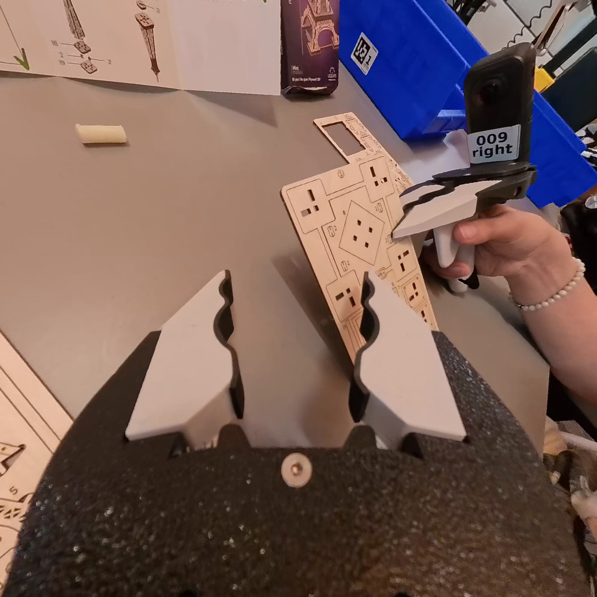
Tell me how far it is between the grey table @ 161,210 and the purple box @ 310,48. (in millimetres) Somewhere around 263 millimetres.
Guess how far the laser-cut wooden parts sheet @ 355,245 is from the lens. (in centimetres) Approximately 16.3 centimetres.
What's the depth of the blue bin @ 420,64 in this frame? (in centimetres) Estimated at 32.4 centimetres.
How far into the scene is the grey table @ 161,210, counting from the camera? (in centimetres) The camera is 16.9 centimetres from the grey table @ 161,210.
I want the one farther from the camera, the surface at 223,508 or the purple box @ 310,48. Probably the purple box @ 310,48.
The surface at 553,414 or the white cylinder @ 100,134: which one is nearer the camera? It looks like the white cylinder @ 100,134 is nearer.
